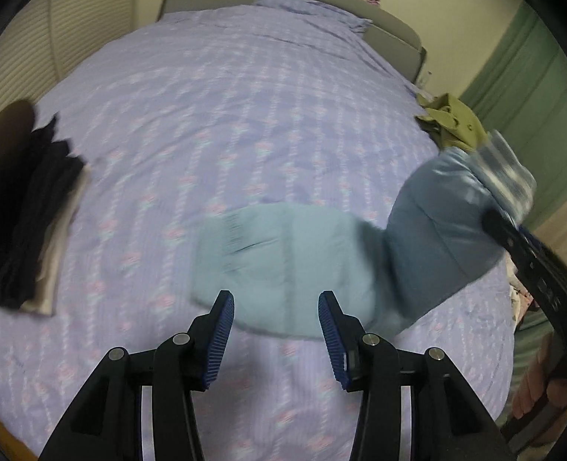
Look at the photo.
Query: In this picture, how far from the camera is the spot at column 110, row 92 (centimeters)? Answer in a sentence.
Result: Looking through the camera, the spot at column 110, row 92 is about 34 centimeters away.
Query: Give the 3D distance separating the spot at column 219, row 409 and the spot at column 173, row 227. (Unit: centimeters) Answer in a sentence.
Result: Taking depth into account, the spot at column 219, row 409 and the spot at column 173, row 227 are 23 centimeters apart.
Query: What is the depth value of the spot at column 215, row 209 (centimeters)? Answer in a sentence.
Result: The spot at column 215, row 209 has a depth from the camera of 29 centimeters.
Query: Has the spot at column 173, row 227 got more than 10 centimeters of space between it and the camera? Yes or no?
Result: Yes.
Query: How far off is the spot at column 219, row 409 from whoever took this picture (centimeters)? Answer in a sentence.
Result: The spot at column 219, row 409 is at a depth of 19 centimeters.
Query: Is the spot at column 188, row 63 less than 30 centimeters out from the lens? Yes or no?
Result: No.
